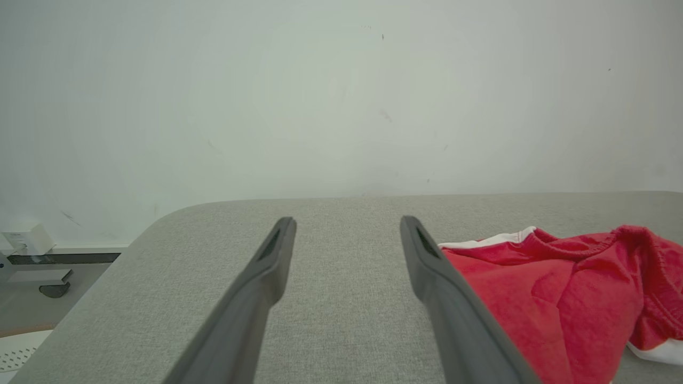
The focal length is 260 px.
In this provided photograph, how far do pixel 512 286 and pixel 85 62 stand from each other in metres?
0.81

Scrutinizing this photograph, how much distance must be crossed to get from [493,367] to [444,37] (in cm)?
63.5

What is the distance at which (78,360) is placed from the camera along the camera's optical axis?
211 millimetres

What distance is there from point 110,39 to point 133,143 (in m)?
0.22

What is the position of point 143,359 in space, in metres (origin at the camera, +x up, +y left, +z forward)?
(-0.141, 0.160, 0.208)

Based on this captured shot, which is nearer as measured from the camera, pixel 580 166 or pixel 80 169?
pixel 80 169

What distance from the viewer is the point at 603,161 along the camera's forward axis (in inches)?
27.98

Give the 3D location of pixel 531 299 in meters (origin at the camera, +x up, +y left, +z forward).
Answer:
(-0.081, -0.137, 0.184)

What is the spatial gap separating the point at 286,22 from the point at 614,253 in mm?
592

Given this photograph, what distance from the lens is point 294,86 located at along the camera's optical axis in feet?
1.88

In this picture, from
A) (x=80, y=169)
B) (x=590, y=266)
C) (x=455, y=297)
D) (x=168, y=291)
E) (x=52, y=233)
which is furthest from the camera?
(x=52, y=233)

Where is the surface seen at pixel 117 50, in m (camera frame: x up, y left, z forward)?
(0.280, 0.455, 0.518)

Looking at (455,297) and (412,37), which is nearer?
(455,297)

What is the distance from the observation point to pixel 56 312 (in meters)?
0.62

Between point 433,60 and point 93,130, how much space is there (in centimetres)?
78.9

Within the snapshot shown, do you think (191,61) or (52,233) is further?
(52,233)

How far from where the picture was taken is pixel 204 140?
617mm

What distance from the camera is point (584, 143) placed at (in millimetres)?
679

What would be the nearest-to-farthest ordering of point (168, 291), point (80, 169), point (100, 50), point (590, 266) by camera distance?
point (590, 266) < point (168, 291) < point (100, 50) < point (80, 169)

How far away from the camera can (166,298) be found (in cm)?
26.1

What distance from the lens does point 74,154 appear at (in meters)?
0.61

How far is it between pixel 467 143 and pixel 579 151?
33.0 cm

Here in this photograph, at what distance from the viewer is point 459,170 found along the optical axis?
69.7 cm
